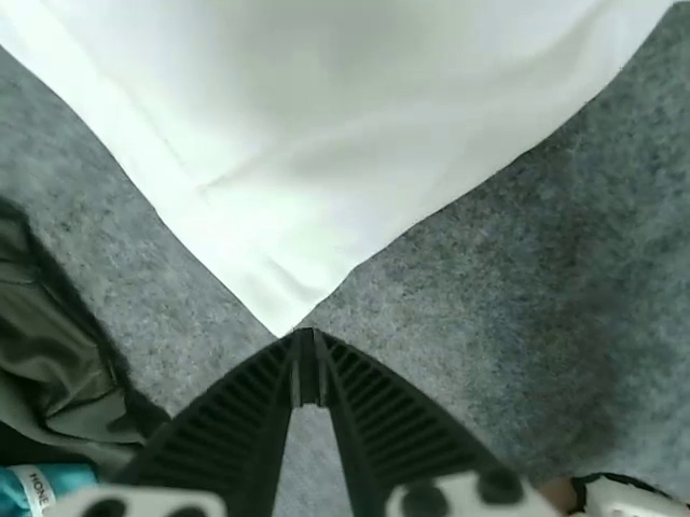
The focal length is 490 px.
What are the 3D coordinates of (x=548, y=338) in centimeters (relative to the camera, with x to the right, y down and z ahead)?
(8.5, 3.3, 20.2)

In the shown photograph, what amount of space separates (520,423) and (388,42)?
16.9 cm

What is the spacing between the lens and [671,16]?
0.154m

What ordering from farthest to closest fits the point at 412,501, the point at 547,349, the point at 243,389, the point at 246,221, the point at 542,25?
the point at 547,349
the point at 246,221
the point at 542,25
the point at 243,389
the point at 412,501

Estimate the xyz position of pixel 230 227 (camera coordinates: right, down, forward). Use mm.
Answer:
(-42, -11, 181)

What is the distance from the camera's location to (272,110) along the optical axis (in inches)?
6.52

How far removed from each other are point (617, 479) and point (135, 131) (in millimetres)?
254

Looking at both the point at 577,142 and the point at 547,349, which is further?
the point at 547,349

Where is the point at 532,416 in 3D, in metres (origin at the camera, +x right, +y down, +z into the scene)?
(0.084, 0.071, 0.217)

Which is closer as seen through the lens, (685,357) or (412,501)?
(412,501)

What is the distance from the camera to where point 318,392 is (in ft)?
0.394

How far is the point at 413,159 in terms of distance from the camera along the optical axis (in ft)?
0.565

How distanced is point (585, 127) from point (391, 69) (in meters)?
0.070

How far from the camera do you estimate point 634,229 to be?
18.3 centimetres

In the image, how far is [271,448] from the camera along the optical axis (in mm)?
97

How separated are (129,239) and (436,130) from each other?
12.0 cm

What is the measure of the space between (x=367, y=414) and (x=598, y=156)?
132 millimetres

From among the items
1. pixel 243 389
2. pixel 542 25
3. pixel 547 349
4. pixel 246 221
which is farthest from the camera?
pixel 547 349

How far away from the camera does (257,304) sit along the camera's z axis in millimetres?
190

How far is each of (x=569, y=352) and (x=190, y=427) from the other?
0.548 ft

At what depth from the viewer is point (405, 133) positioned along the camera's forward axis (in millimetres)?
168

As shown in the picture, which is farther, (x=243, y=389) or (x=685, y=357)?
(x=685, y=357)

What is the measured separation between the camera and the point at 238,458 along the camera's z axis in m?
0.086
